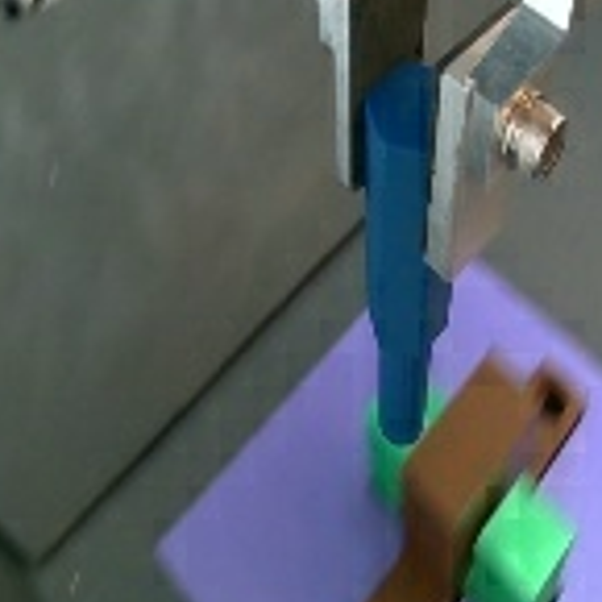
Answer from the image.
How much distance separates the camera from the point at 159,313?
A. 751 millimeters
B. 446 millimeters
B
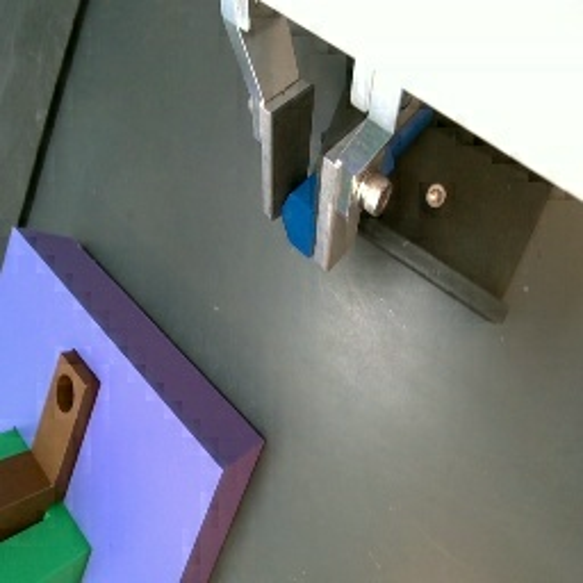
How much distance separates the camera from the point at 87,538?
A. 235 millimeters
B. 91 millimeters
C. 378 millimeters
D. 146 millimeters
A
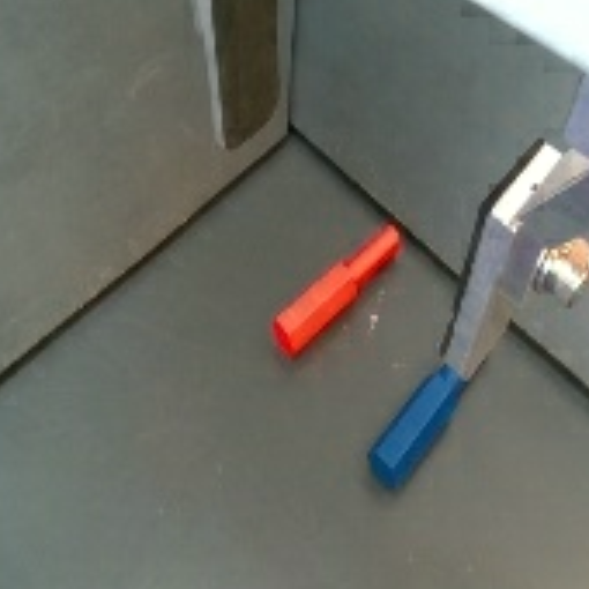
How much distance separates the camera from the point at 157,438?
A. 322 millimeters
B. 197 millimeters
A
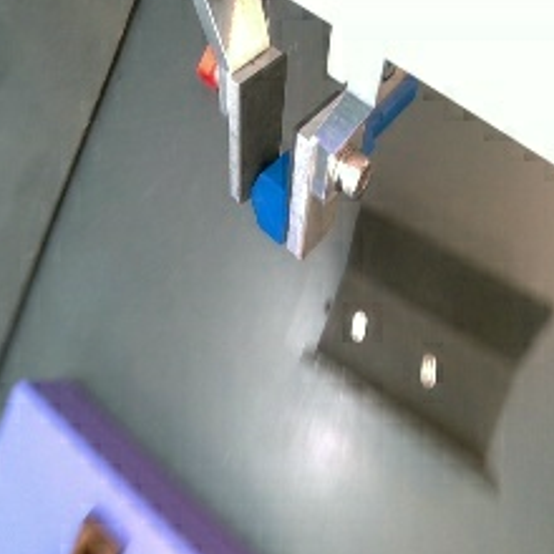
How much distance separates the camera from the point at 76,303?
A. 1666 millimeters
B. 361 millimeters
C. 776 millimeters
B
